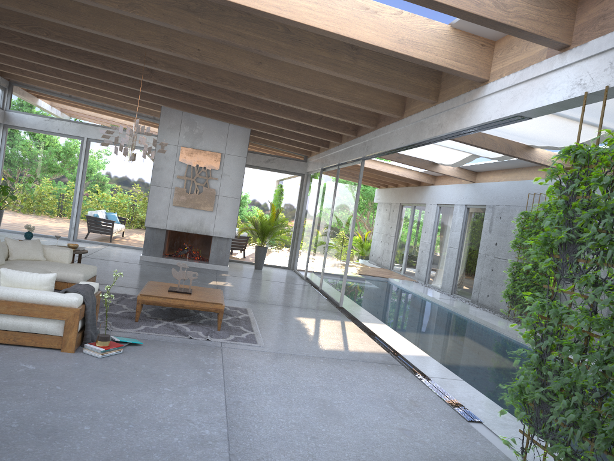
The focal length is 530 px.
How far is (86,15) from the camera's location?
260 inches

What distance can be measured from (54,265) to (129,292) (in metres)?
1.14

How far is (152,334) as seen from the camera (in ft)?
19.6

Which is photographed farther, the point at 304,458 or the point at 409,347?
the point at 409,347

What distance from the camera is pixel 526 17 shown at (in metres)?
3.87

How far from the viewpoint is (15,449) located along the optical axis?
3098 mm

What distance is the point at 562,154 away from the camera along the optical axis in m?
3.73

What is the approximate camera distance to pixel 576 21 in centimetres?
393

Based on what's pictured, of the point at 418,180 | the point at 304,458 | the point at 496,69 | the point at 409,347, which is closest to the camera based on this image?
the point at 304,458

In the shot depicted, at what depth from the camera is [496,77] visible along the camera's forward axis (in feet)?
16.3

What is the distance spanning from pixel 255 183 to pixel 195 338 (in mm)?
8813

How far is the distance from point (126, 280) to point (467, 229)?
902 cm

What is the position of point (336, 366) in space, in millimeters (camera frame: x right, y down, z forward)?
(327, 1494, 5850)

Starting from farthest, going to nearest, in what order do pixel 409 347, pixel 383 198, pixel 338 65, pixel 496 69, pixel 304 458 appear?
pixel 383 198
pixel 409 347
pixel 338 65
pixel 496 69
pixel 304 458

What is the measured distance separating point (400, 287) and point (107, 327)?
11.0 m

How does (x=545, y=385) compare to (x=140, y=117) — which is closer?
(x=545, y=385)

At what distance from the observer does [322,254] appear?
11827mm

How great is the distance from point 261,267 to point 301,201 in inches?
90.7

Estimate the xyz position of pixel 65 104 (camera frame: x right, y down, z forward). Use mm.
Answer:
(-6153, -3202, 13556)

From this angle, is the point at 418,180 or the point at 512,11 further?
the point at 418,180

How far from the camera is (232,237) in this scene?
12.4 meters

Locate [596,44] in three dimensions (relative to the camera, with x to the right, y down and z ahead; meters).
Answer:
(2.00, -1.29, 3.67)

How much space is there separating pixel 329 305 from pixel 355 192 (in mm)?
2144
